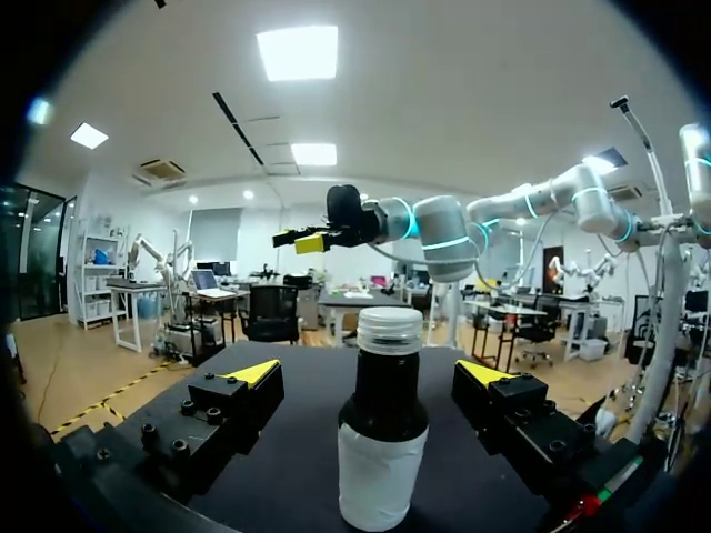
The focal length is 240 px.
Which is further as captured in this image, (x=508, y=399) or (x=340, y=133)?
(x=340, y=133)

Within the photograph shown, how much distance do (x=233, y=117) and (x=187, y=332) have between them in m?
2.183

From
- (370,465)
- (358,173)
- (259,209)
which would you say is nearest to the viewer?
(370,465)

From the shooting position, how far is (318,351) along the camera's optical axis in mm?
647

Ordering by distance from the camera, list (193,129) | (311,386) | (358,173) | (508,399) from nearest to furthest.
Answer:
(508,399), (311,386), (193,129), (358,173)

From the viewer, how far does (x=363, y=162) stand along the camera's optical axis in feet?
9.675

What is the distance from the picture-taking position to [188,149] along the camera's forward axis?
2107 mm

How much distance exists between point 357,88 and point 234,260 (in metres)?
4.010

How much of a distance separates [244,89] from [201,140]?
3.737ft

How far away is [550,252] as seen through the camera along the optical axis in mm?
4459

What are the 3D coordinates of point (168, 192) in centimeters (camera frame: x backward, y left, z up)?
(-312.9, 368.8, 154.6)

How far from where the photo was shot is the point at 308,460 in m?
0.210

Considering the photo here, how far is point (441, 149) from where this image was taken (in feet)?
7.919

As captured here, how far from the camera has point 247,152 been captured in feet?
8.212

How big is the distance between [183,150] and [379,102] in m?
2.533

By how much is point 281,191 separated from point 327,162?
1.315m

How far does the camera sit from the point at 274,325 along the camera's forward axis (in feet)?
6.340

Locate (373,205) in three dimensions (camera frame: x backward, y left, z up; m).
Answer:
(-0.454, -0.022, 0.135)

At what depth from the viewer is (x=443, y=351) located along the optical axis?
0.730 meters

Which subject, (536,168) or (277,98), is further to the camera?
(536,168)

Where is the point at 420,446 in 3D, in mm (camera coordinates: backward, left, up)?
(-120, -37, -113)

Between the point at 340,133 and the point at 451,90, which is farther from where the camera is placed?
the point at 340,133

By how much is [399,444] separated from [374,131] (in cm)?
264.0
